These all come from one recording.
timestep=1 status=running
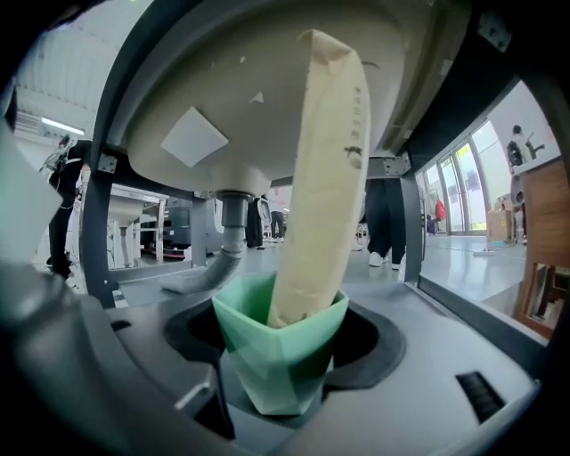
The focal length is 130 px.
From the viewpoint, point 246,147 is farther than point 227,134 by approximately 22 millimetres.
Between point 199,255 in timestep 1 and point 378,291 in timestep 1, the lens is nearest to point 378,291 in timestep 1.
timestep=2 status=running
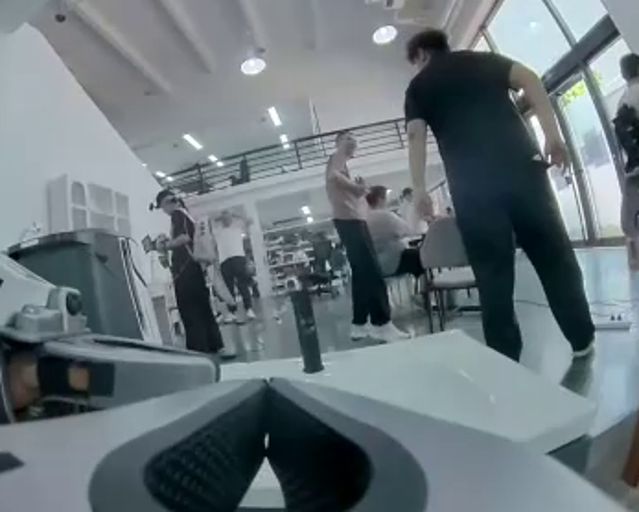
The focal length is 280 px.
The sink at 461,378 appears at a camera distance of 429 millimetres.
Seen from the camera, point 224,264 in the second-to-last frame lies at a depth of 188 millimetres.
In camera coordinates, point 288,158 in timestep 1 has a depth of 178 millimetres.
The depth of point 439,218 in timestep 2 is 1490 millimetres.
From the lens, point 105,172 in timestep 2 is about 2657 millimetres away.
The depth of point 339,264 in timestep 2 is 4843 millimetres.
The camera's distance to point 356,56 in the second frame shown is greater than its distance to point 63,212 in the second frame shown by 3232 millimetres.
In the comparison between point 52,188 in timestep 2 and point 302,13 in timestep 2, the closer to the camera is point 52,188 in timestep 2.
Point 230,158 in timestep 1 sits 157 millimetres from the camera.
